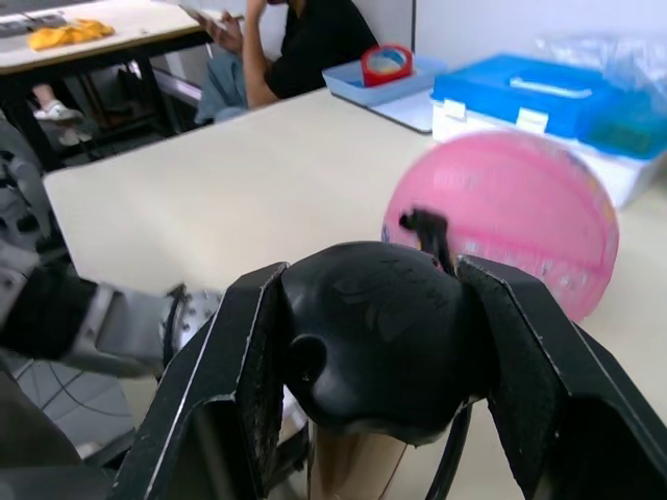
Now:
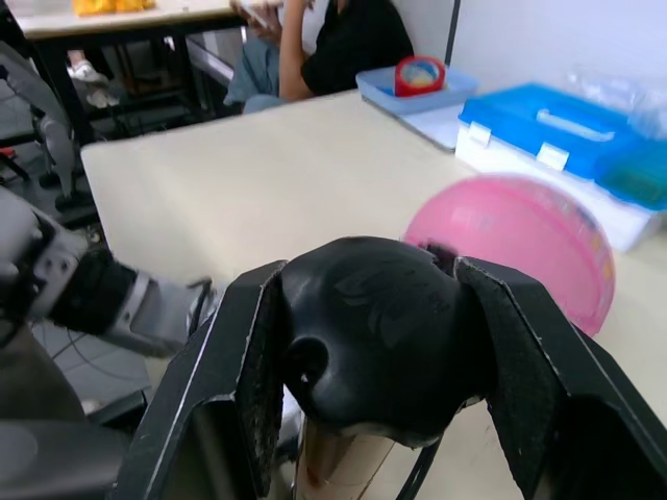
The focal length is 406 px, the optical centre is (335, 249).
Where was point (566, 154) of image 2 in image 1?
[545, 116]
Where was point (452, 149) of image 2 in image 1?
[429, 130]
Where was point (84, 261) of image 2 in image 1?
[34, 278]
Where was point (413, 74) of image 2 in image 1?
[380, 63]
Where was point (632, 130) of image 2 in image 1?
[608, 85]
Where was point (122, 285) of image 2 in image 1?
[81, 299]
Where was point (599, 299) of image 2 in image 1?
[605, 247]
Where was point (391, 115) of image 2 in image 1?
[362, 106]
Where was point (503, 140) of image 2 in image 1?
[480, 112]
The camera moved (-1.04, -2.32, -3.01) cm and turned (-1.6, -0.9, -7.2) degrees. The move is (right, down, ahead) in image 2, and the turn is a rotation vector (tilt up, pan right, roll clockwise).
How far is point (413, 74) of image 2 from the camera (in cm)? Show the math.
Match in image 1: (380, 63)
Lens distortion: small
Corrected for the turn = (380, 63) rotated by (1.6, 0.9, 7.2) degrees = (411, 56)
Parallax in y = 56 − 74 = -18 px
Pixels from centre = 56 − 249 = -193 px
Depth = (focal length × move down − pixels from centre × move ahead) / parallax = (406 × (-2.32) − (-193) × (-3.01)) / (-18) = (-941.92 − 580.93) / (-18) = -1522.85 / (-18) = 84.6 cm
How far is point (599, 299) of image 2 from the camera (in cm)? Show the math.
Match in image 1: (605, 247)
Lens distortion: small
Corrected for the turn = (605, 247) rotated by (1.6, 0.9, 7.2) degrees = (613, 270)
Parallax in y = 270 − 299 = -29 px
Pixels from centre = 270 − 249 = 21 px
Depth = (focal length × move down − pixels from centre × move ahead) / parallax = (406 × (-2.32) − 21 × (-3.01)) / (-29) = (-941.92 − (-63.21)) / (-29) = -878.71 / (-29) = 30.3 cm
